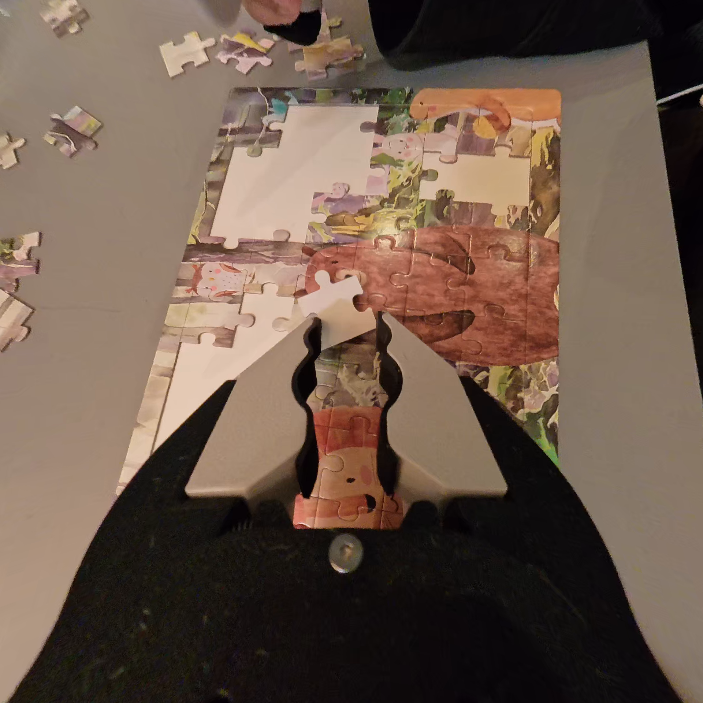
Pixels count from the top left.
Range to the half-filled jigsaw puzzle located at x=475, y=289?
6.3 in
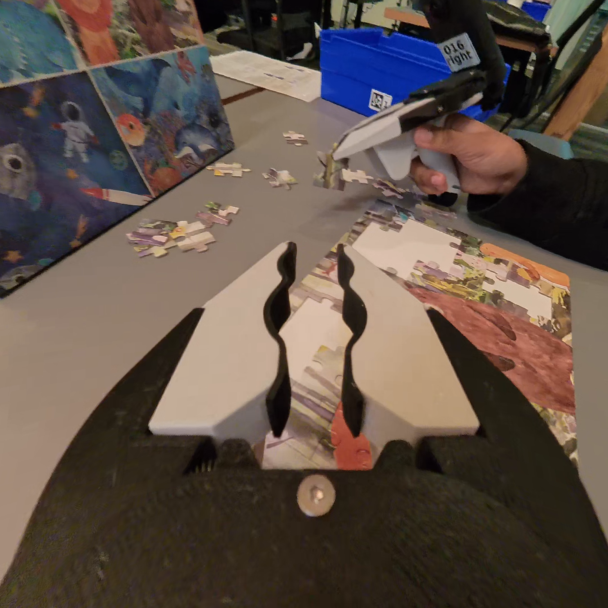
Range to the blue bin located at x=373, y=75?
19.4 in
